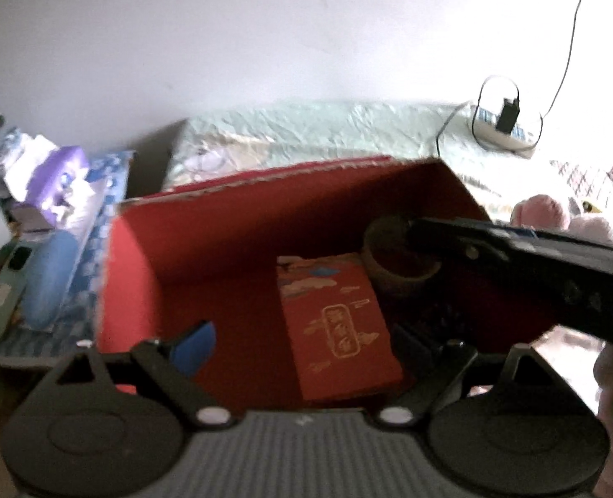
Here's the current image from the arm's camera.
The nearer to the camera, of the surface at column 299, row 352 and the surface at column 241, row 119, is the surface at column 299, row 352.
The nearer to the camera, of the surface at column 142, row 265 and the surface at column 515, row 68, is the surface at column 142, row 265.
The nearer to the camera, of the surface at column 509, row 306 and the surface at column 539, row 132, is the surface at column 509, row 306.
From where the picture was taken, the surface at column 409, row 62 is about 54.0 centimetres away.
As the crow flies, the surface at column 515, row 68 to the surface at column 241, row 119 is 67.4 centimetres.
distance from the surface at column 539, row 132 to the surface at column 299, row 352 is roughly 73.7 centimetres
